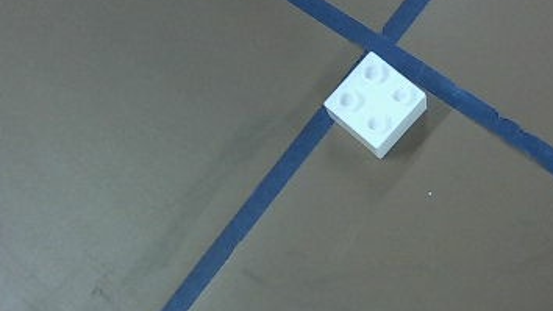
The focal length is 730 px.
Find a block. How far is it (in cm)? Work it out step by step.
Location: (375, 105)
Edge pixels: (347, 78), (406, 130)
Size in pixels = sqrt((406 - 347)**2 + (130 - 78)**2) = 79 px
Physical size ~ 3.4 cm
Depth = focal length * physical size / size in pixels = 730 * 3.4 / 79 = 31.4 cm
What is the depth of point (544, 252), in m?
0.306
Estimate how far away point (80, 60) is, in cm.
36.8
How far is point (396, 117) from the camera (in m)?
0.308
